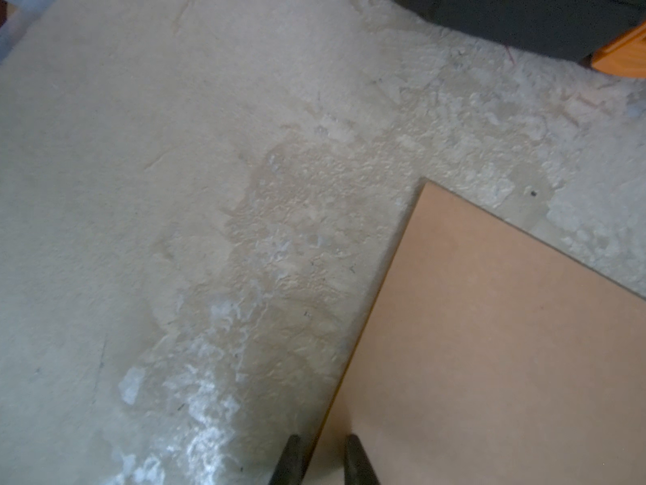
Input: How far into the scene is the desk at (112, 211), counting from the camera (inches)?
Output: 3.9 inches, roughly.
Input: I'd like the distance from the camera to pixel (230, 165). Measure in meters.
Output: Close to 0.104 meters.
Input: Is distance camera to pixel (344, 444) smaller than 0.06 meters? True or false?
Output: False.
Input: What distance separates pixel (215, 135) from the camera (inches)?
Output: Depth: 4.1 inches.
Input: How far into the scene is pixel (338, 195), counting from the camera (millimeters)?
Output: That's 106 millimeters.
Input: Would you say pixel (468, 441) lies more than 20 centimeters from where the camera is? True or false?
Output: False.
